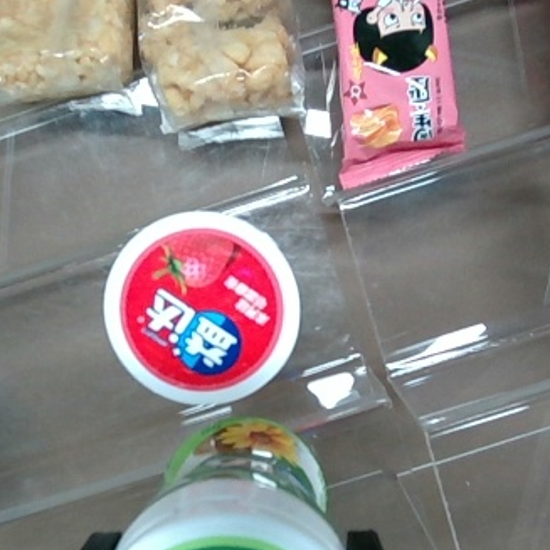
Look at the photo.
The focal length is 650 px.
Input: Looking at this photo, what's the depth of the red lid at pixel <202, 305>?
Output: 17.9 centimetres.
Input: Grasp planning: width of the red lid at pixel <202, 305>?
Output: 5.5 centimetres.
